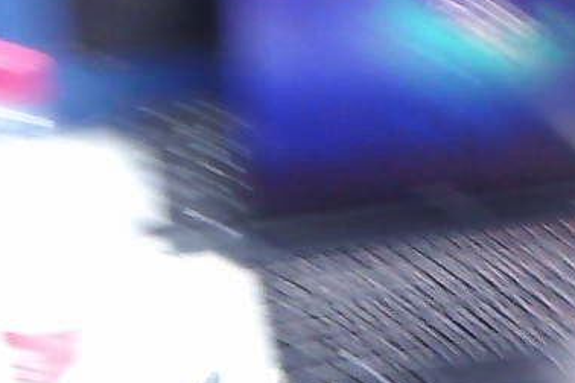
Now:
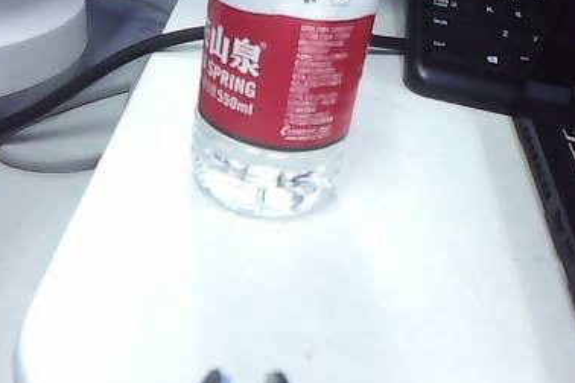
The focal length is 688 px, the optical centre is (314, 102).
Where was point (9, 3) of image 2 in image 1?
out of view
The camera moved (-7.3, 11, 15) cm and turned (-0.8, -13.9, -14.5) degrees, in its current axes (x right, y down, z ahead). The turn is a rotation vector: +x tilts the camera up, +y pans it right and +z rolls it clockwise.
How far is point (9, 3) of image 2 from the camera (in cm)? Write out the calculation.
Same point in image 1: out of view, so can't triangulate
Depth ≈ 39.3 cm
